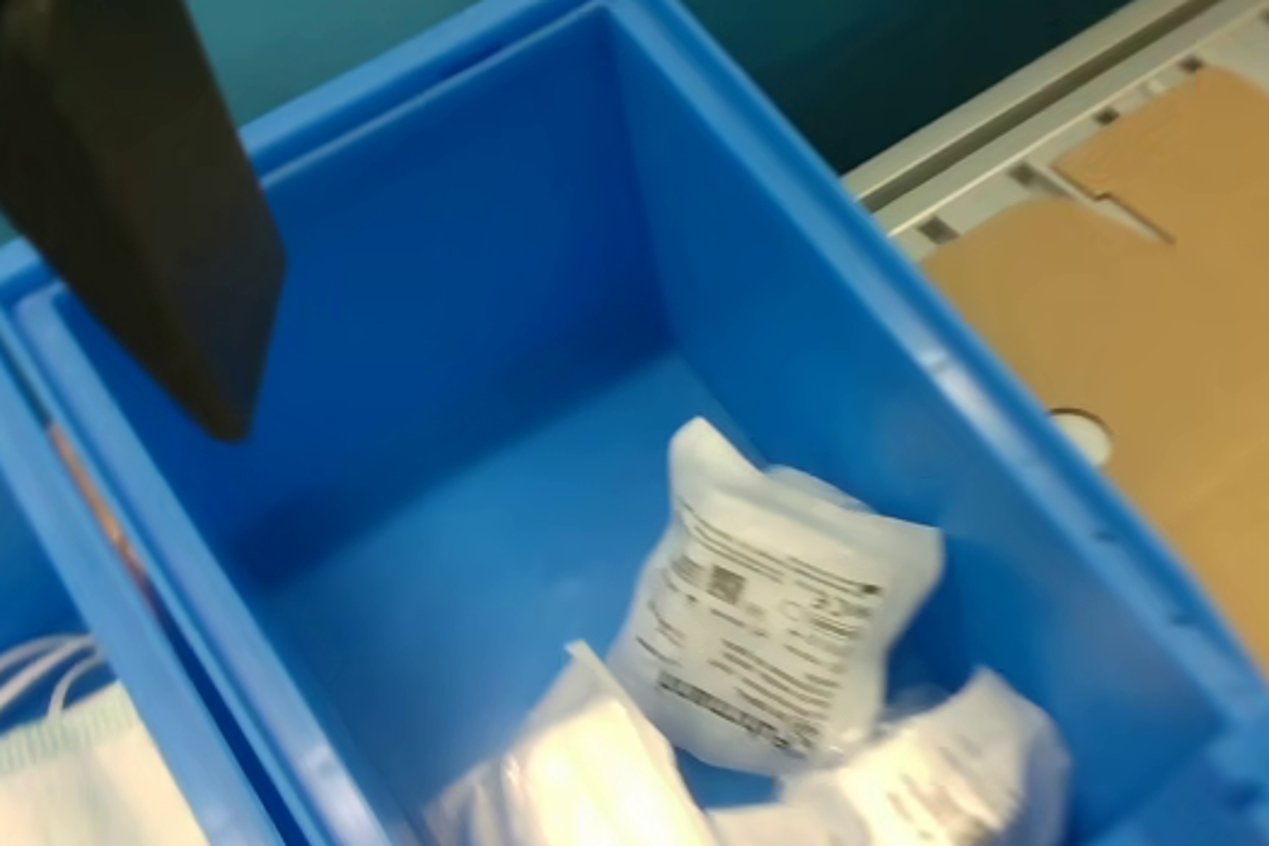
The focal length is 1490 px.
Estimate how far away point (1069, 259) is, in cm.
48.5
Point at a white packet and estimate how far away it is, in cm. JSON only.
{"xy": [777, 593], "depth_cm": 33.8}
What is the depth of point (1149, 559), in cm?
27.0
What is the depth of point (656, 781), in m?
0.310
